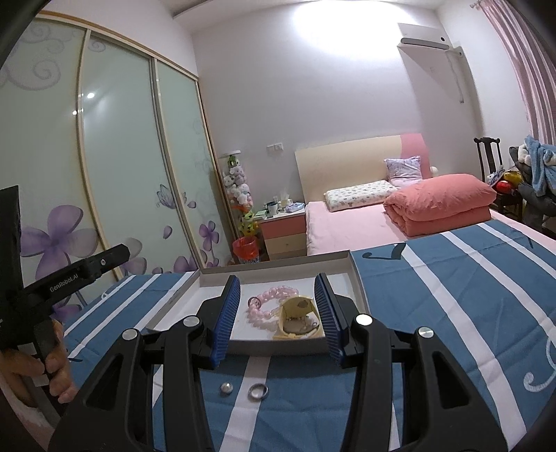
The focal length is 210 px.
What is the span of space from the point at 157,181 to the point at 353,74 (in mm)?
2193

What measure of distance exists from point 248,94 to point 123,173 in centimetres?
163.7

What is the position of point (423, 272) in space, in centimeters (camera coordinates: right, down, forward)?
(24.7, 7.9, 29.9)

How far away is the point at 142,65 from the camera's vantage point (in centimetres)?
111.7

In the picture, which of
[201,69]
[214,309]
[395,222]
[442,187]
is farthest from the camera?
[201,69]

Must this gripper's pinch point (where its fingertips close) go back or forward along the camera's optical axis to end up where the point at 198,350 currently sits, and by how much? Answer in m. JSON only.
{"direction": "back", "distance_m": 0.066}

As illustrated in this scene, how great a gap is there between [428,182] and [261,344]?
1349mm

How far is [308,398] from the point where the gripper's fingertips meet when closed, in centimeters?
14.2

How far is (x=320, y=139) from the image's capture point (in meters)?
2.086

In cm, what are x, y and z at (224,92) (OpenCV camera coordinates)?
(-61.0, -152.2, 205.6)

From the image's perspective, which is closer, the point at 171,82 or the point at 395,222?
the point at 395,222

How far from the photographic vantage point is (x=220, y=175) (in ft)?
7.555

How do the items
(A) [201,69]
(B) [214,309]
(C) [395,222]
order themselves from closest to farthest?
(B) [214,309] → (C) [395,222] → (A) [201,69]

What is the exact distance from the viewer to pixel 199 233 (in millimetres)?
1773

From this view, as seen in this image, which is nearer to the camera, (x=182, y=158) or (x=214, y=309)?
(x=214, y=309)

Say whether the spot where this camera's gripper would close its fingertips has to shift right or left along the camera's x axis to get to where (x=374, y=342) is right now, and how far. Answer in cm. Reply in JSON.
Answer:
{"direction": "right", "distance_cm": 3.2}

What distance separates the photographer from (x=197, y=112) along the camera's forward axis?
2010 millimetres

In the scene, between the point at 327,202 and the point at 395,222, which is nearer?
the point at 395,222

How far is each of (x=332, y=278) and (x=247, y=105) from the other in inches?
88.79

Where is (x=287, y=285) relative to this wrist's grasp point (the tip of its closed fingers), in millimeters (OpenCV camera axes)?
(17, 72, 249)

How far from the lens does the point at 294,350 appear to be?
0.215 meters

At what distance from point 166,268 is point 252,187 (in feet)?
4.380

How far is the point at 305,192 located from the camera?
219.6 cm

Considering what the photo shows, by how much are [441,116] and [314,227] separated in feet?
6.997

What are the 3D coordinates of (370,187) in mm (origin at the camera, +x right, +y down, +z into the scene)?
(855, -350, 1840)

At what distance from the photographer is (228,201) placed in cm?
242.4

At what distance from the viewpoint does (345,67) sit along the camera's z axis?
1786 mm
